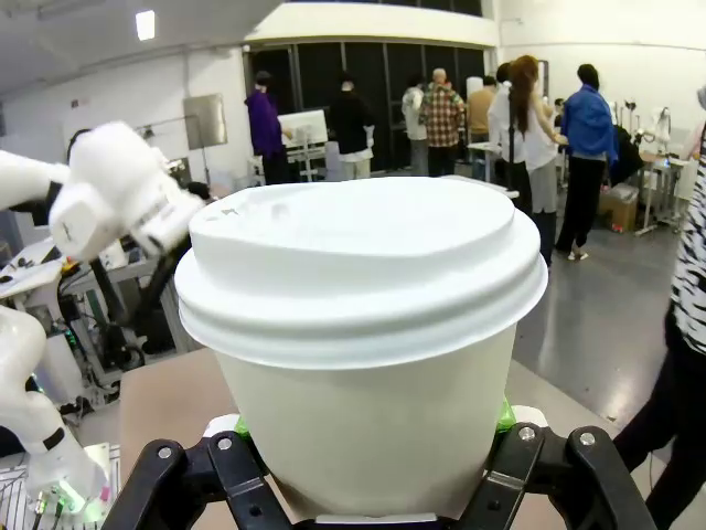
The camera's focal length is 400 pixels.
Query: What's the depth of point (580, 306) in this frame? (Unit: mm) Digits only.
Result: 2550
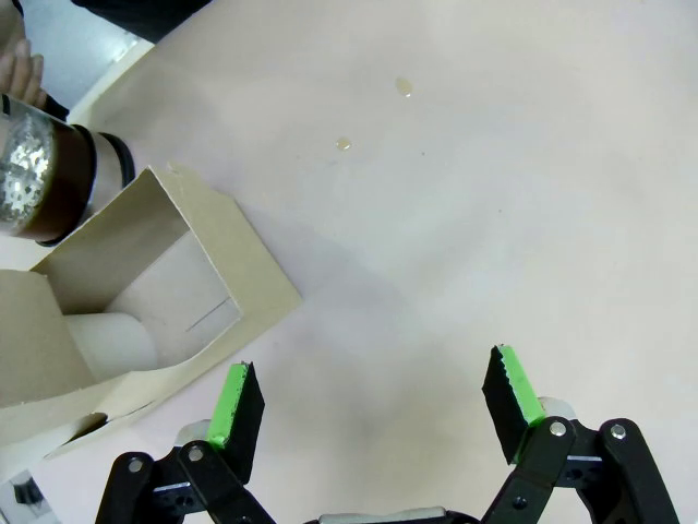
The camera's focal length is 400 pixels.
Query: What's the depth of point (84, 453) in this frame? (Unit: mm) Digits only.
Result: 271
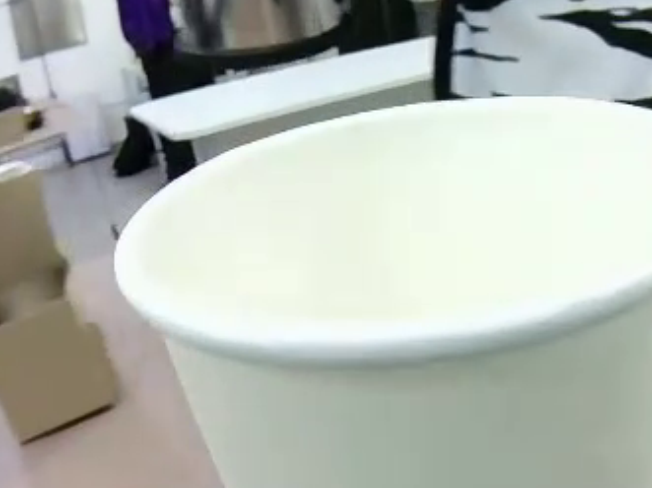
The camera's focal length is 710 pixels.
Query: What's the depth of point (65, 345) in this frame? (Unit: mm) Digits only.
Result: 495
